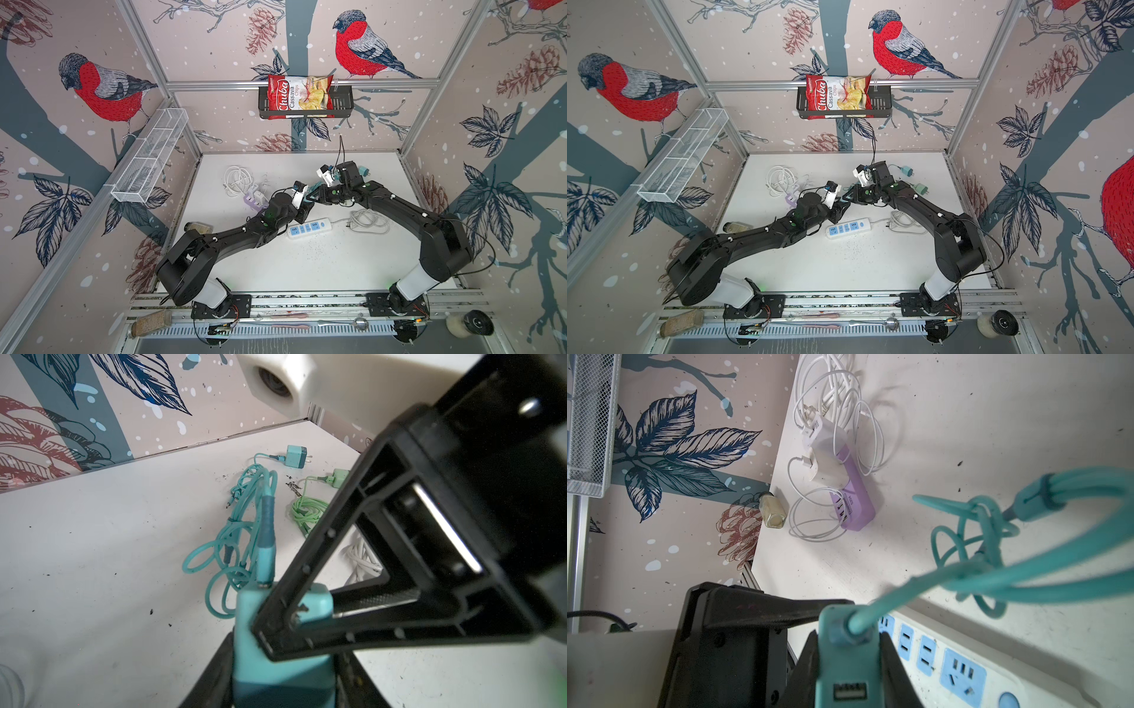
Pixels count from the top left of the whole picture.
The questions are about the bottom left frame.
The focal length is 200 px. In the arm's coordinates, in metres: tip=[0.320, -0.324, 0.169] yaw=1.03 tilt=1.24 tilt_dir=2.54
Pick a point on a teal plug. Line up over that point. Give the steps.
Teal plug: at (282, 674)
Going straight down, the gripper lands at: (282, 639)
Offset right in the image ≈ -0.002 m
Offset up in the image ≈ -0.015 m
Image right, in the arm's axes = (cos(yaw), sin(yaw)) = (cos(1.03), sin(1.03)) = (0.515, 0.857)
Image up, in the arm's axes = (-sin(yaw), cos(yaw)) = (-0.857, 0.515)
Move = offset right × image right + offset up × image up = -0.002 × (0.515, 0.857) + (-0.015) × (-0.857, 0.515) = (0.012, -0.009) m
Target = tip + move = (0.320, -0.324) + (0.012, -0.009) = (0.332, -0.333) m
Length of the move = √(0.012² + (-0.009)²) = 0.015 m
Lined up before moving (within 0.02 m)? 0.015 < 0.02, so yes
